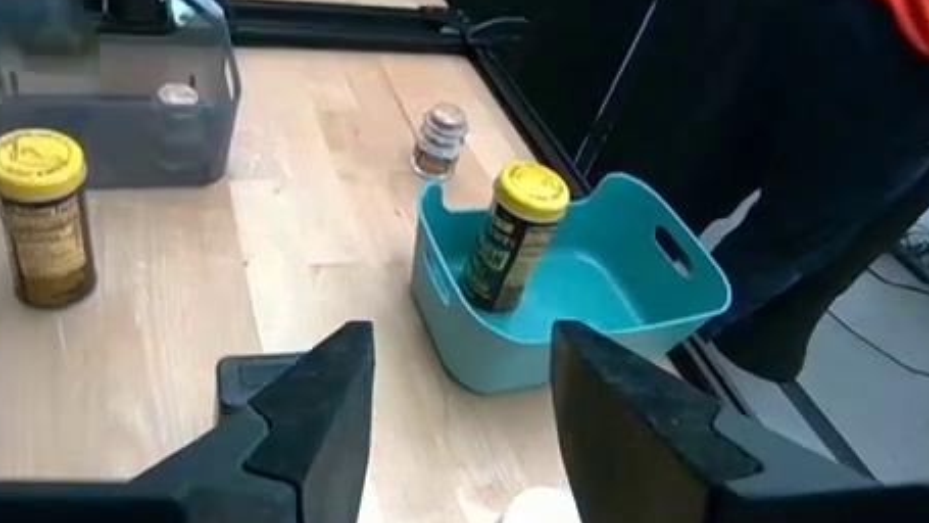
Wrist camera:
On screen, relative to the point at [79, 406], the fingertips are higher.
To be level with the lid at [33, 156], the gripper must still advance 250 millimeters.
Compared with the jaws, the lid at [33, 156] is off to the left.
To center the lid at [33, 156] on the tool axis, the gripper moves 208 millimeters left and 31 millimeters down.
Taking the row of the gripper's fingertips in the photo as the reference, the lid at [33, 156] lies above it.
